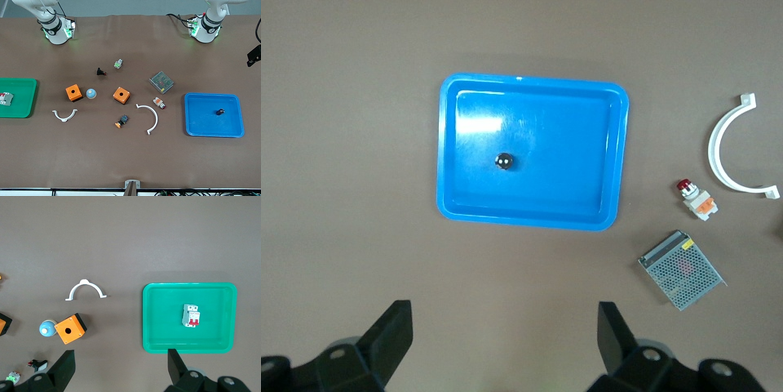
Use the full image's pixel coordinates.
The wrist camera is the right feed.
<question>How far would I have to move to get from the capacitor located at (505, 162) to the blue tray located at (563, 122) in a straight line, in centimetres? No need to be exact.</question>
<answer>14 cm</answer>
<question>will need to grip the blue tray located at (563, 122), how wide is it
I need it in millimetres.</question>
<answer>334 mm</answer>
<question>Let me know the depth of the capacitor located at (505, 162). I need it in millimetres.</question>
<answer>550 mm</answer>
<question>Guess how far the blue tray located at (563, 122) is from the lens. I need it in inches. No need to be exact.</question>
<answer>23 in</answer>
